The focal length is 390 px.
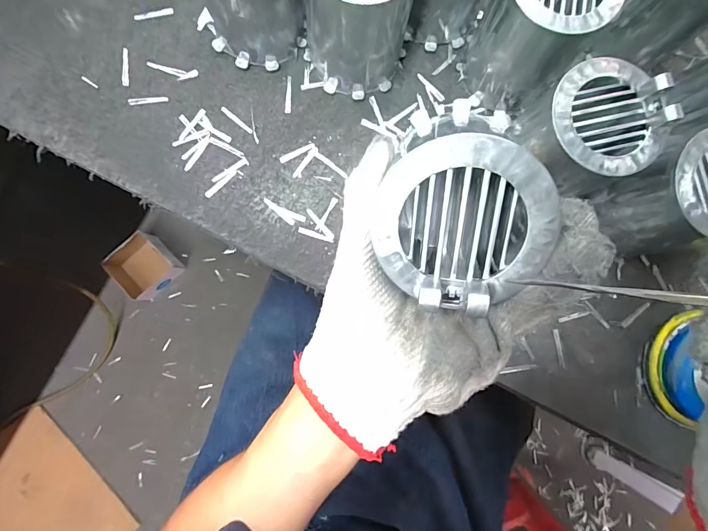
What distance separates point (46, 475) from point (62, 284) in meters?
0.53

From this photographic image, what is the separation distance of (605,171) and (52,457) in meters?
1.41

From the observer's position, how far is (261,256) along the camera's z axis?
37.0 cm

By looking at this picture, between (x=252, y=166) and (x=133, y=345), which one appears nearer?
(x=252, y=166)

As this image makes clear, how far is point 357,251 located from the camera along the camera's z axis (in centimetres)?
21.5

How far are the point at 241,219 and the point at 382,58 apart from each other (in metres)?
0.20

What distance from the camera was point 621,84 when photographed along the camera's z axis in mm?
286

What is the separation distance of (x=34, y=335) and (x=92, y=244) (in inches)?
11.06

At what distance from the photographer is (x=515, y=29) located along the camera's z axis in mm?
304

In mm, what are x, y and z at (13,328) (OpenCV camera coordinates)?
(-882, 164, 1005)

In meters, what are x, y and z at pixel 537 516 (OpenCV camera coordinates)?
(0.430, 0.588, 0.910)

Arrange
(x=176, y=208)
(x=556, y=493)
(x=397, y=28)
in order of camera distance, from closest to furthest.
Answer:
(x=397, y=28)
(x=176, y=208)
(x=556, y=493)

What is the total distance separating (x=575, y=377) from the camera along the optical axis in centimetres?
37.8

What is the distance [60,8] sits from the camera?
1.223ft

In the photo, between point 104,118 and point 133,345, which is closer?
point 104,118

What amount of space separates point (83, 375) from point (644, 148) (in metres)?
1.30

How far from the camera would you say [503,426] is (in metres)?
0.47

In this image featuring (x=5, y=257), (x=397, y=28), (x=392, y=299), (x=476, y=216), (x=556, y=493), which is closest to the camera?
(x=476, y=216)

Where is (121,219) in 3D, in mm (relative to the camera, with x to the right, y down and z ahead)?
(-662, -130, 1106)

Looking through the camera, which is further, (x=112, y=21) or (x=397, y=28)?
(x=112, y=21)

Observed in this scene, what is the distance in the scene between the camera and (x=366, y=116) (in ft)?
1.26

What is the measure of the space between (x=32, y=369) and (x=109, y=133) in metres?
1.02

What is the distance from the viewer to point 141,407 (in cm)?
108.3
